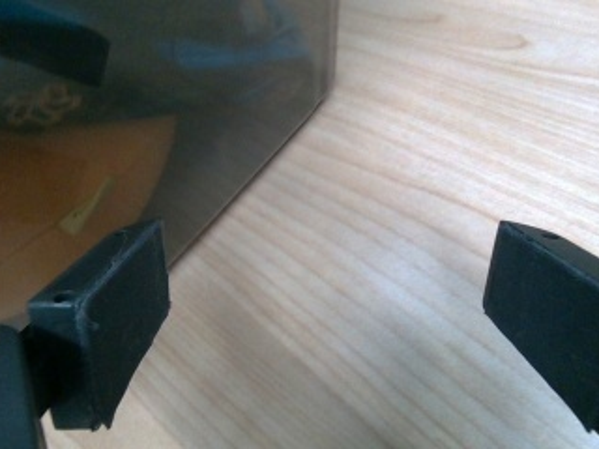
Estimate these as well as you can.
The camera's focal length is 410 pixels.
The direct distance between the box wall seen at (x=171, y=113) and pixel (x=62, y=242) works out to 0.048 m.
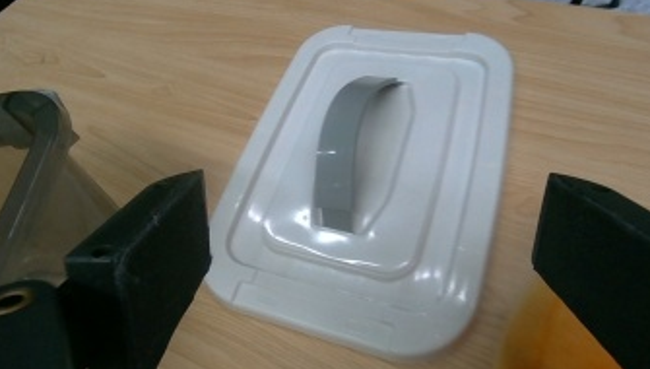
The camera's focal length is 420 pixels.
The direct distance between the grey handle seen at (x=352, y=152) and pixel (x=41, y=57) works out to 0.383 m.
